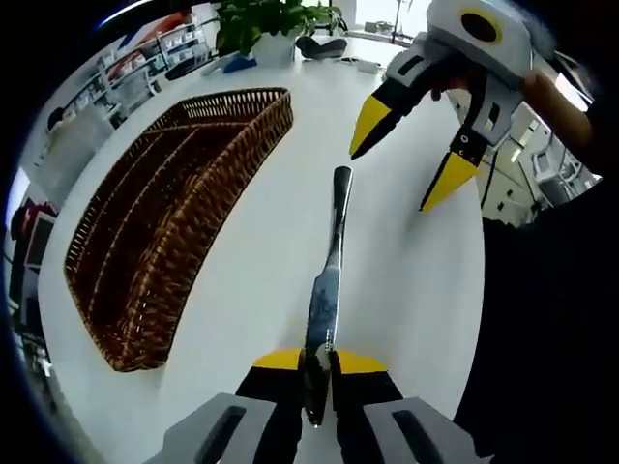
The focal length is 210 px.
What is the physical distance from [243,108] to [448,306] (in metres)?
0.361

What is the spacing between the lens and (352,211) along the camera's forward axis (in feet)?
0.582

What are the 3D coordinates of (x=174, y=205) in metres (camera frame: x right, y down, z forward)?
(-0.160, -0.049, 0.179)

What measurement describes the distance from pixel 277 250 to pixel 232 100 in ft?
0.860

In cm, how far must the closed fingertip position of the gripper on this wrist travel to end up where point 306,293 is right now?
3.1

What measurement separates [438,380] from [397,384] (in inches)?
1.43

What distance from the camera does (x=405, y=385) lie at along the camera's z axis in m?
0.117

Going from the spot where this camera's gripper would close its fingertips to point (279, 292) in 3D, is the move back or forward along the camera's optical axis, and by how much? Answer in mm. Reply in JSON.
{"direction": "forward", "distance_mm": 24}

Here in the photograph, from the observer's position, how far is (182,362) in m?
0.121

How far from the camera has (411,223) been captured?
0.566 ft

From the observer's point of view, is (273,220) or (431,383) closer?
(431,383)

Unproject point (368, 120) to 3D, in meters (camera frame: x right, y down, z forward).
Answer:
(0.034, -0.092, 0.120)

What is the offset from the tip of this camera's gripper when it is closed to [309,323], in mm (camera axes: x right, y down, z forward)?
(-5, 0, 11)

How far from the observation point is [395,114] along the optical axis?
0.116m

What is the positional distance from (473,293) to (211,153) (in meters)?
0.324

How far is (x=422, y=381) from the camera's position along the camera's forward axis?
0.384 feet

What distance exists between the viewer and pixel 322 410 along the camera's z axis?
0.344 feet

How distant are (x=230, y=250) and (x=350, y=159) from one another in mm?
154

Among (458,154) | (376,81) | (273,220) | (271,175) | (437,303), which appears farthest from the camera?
(376,81)

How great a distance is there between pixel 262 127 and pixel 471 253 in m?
0.249

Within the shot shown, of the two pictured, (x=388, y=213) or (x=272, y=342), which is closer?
(x=272, y=342)

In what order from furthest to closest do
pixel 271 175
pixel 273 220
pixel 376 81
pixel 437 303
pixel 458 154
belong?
pixel 376 81, pixel 271 175, pixel 273 220, pixel 437 303, pixel 458 154

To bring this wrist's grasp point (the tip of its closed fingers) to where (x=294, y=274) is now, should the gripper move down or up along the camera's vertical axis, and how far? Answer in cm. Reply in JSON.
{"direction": "up", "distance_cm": 3.2}

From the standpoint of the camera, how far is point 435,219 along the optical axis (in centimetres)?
17.5

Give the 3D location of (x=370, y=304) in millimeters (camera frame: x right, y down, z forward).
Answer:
(37, 40, 144)

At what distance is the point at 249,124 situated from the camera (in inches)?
6.37

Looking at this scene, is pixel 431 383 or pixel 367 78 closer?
pixel 431 383
